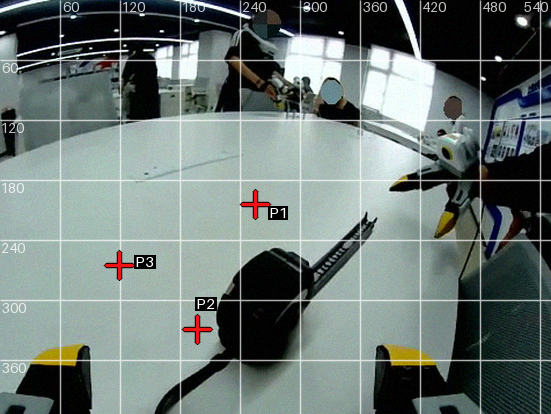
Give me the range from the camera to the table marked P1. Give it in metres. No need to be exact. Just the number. 0.41
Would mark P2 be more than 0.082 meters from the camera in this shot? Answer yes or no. Yes
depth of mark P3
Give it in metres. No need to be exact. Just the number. 0.24
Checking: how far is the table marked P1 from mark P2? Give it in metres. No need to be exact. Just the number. 0.25
